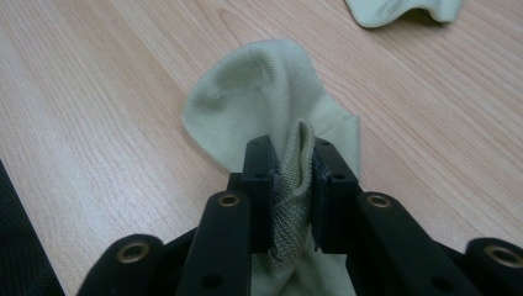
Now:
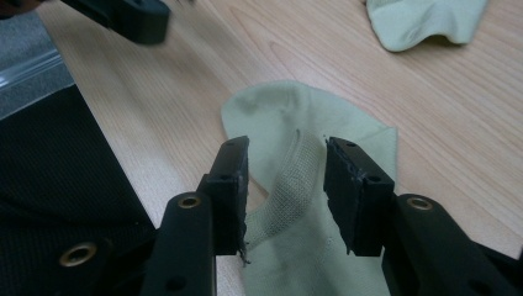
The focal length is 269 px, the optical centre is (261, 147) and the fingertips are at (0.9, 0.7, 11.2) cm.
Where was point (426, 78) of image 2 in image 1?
[404, 61]
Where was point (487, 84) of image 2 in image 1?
[471, 71]
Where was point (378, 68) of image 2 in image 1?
[349, 47]
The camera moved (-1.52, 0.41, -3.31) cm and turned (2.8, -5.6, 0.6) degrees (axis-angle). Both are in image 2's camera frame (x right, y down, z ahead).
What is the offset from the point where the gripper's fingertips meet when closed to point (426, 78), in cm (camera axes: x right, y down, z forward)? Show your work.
Match in image 1: (404, 61)
Lens distortion: small
With the camera's turn undone = (404, 61) rotated by (-2.8, 5.6, -0.6) degrees = (436, 69)
Shift in x = 436 - 426 = 10 px
Pixels from centre = 436 - 261 = 175 px
Depth = (focal length * move right - pixels from centre * move ahead) / shift = (269 * (-1.52) - 175 * (-3.31)) / 10 = (-408.88 - (-579.25)) / 10 = 170.37 / 10 = 17.0 cm
Right of the camera = (x - centre x) * depth / focal length = (426 - 261) * 17.0 / 269 = 10.4 cm
Down from the camera = (y - centre y) * depth / focal length = (78 - 147) * 17.0 / 269 = -4.4 cm
From the fingertips = (right, down, depth) - fingertips = (10.4, -4.4, 17.0) - (0.9, 0.7, 11.2) = (9.5, -5.1, 5.8) cm
Between the fingers? no
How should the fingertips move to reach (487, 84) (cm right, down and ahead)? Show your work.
Match in image 1: (471, 71)
Lens distortion: small
With the camera's turn undone = (471, 71) rotated by (-2.8, 5.6, -0.6) degrees = (513, 77)
Shift in x = 513 - 487 = 26 px
Pixels from centre = 513 - 261 = 252 px
Depth = (focal length * move right - pixels from centre * move ahead) / shift = (269 * (-1.52) - 252 * (-3.31)) / 26 = (-408.88 - (-834.12)) / 26 = 425.24 / 26 = 16.4 cm
Right of the camera: about 14.0 cm
Down from the camera: about -3.9 cm
From the fingertips = (right, down, depth) - fingertips = (14.0, -3.9, 16.4) - (0.9, 0.7, 11.2) = (13.1, -4.6, 5.2) cm
Between the fingers? no
